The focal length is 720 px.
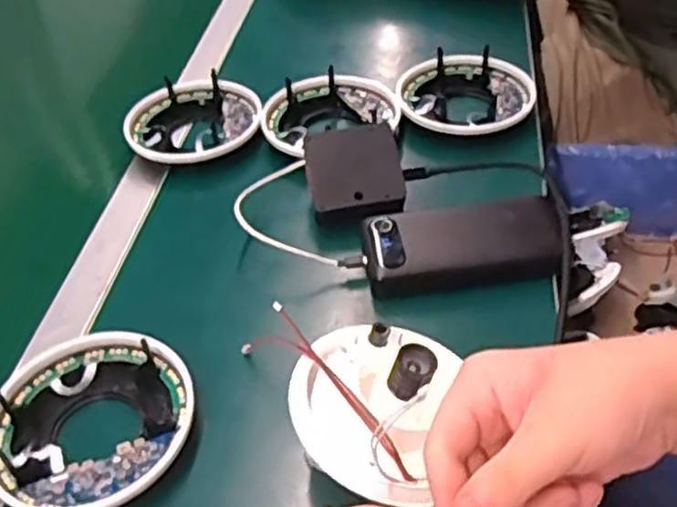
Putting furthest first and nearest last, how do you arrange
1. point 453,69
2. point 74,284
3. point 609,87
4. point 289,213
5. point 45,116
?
point 45,116
point 609,87
point 453,69
point 289,213
point 74,284

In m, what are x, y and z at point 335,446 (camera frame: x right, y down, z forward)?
(-0.002, 0.105, 0.395)

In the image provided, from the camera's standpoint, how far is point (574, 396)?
33.1 cm

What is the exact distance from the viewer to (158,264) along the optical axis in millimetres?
593

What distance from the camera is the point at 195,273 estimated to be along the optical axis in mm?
592

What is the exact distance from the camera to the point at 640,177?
904 millimetres

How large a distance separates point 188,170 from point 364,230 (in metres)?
0.200

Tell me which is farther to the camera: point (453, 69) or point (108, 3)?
point (108, 3)

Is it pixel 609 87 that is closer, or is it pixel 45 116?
pixel 609 87

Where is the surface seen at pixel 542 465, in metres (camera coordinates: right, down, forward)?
(0.090, 0.094, 0.320)

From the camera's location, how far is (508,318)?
0.542 m

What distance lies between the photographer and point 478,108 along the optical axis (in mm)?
740

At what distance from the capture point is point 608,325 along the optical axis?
0.857 metres

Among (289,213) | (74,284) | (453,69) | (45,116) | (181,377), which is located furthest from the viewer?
(45,116)

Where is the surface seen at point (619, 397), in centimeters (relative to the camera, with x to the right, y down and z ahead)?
(12.9, 6.6, 33.1)

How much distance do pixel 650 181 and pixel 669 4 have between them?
230mm

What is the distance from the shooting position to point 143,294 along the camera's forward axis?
564 mm

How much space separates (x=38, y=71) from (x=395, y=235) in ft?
3.495

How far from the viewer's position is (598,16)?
100.2cm

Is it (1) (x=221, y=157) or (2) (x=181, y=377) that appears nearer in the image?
(2) (x=181, y=377)

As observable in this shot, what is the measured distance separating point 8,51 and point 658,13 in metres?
1.086

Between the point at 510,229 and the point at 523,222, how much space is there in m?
0.011

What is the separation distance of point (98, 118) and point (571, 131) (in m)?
0.949
